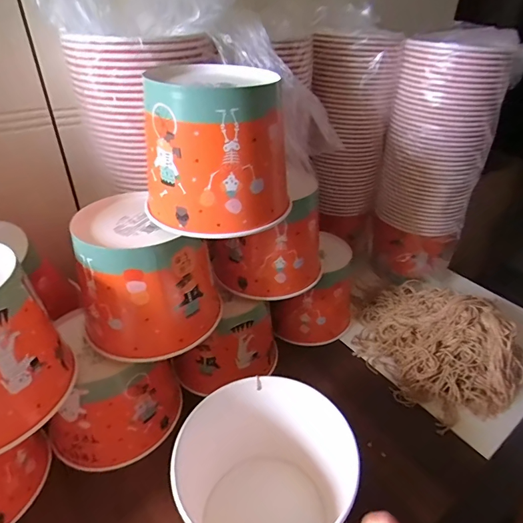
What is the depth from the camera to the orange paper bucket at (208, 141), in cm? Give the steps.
Edge pixels: (217, 64), (217, 239)
Real size across the line of sight ≈ 18.1 cm
Size in pixels = 239 - 64 = 175 px
Focal length ≈ 390 px
Distance from the camera = focal length × real size / size in pixels = 390 × 18.1 / 175 = 40.3 cm
